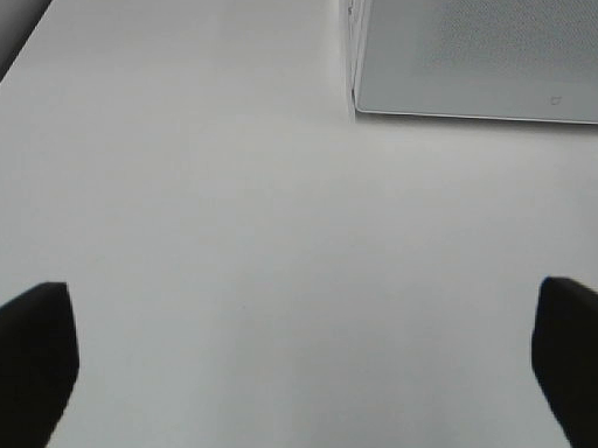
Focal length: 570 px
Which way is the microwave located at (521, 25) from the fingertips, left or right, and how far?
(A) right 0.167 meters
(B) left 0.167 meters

(A) right 0.167 meters

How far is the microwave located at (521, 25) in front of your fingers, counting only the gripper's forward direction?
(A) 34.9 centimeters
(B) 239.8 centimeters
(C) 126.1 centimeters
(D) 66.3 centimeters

(A) 34.9 centimeters

